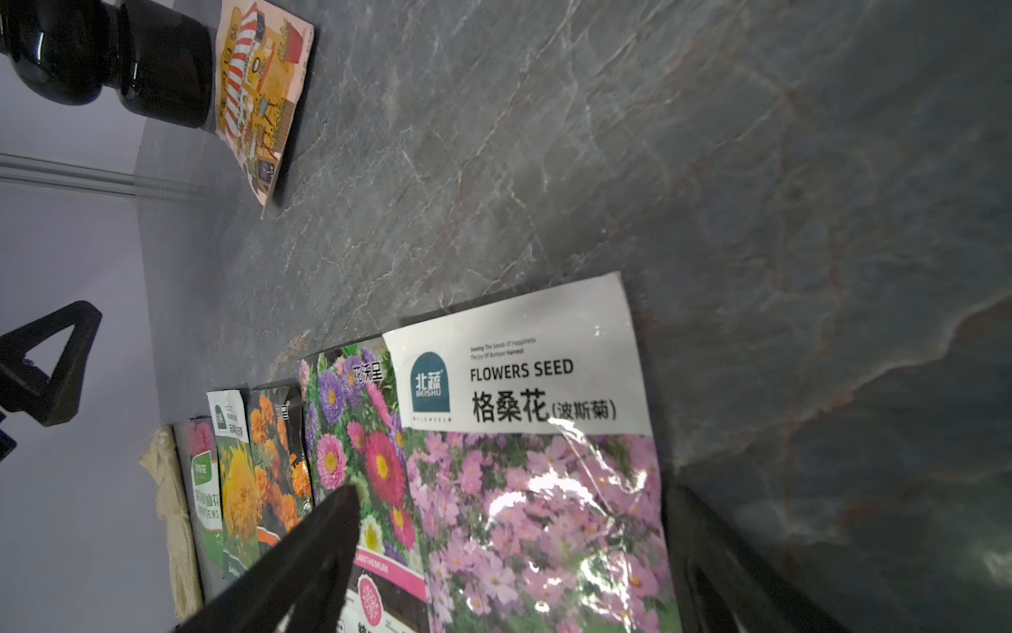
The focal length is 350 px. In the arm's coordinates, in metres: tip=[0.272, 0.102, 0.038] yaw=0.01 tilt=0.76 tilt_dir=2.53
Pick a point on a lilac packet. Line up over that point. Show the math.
Lilac packet: at (536, 438)
Going straight down, the gripper lands at: (557, 474)
Offset right in the image ≈ -0.008 m
Offset up in the image ≈ 0.009 m
Image right, in the arm's axes = (cos(yaw), sin(yaw)) = (cos(0.01), sin(0.01)) = (1.000, 0.010)
Image up, in the arm's axes = (-sin(yaw), cos(yaw)) = (-0.010, 1.000)
Move = offset right · image right + offset up · image up = -0.008 · (1.000, 0.010) + 0.009 · (-0.010, 1.000) = (-0.008, 0.009) m
New position = tip + move = (0.272, 0.102) + (-0.008, 0.009) = (0.264, 0.111) m
Distance to move = √((-0.008)² + 0.009²) = 0.012 m
Lined up already (within 0.02 m)? 0.012 < 0.02, so yes
